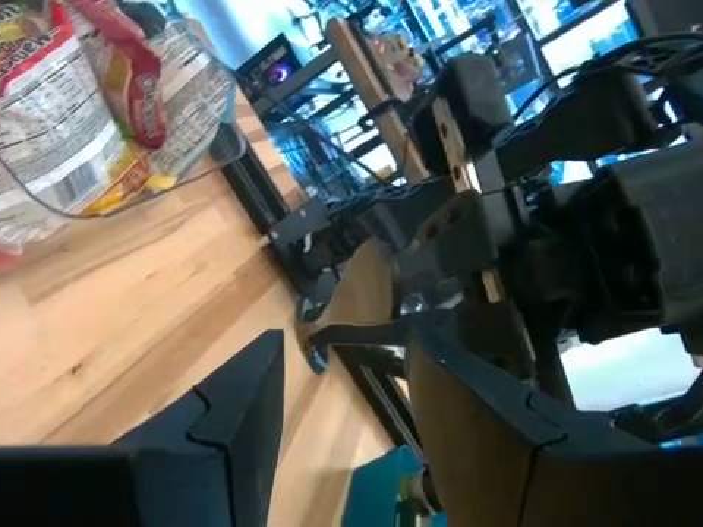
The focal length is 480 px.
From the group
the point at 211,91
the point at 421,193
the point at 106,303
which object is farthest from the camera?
the point at 421,193

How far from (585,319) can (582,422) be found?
12.7cm

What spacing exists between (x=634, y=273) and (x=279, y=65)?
2.519m

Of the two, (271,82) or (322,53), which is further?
(271,82)

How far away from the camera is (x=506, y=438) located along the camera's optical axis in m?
0.066

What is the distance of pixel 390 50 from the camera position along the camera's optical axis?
7.040 ft

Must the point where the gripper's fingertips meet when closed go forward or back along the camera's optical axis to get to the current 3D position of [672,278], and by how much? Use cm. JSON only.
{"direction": "forward", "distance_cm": 2.7}

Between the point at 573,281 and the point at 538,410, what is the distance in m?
0.123

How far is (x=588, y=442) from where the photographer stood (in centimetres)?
6.1

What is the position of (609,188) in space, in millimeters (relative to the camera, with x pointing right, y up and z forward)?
(78, 23, 151)

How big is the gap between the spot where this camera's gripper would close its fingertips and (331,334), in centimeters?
7.8

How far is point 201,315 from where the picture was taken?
44.6 centimetres

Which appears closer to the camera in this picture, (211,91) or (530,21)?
(211,91)

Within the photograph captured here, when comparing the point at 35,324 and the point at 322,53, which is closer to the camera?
the point at 35,324

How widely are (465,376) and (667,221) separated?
94mm

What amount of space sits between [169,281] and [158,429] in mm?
397

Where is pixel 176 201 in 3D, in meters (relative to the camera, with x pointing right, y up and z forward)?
(-0.186, 0.066, 0.490)

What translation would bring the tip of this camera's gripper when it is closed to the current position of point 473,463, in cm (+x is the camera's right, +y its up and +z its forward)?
(1.9, -1.1, -3.4)

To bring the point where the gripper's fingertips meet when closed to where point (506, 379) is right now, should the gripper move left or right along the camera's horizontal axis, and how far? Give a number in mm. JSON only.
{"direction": "right", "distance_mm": 25}

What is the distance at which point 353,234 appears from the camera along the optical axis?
577 millimetres

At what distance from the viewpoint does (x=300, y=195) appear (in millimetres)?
754

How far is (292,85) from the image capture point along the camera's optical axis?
195.2 centimetres

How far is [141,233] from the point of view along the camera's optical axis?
1.391 feet

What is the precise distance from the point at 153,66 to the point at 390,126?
1598 mm

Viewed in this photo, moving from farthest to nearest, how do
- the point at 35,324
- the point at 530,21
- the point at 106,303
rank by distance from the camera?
the point at 530,21 > the point at 106,303 > the point at 35,324

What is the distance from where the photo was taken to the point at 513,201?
190mm

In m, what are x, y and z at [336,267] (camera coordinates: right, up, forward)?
(-0.022, -0.005, 0.625)
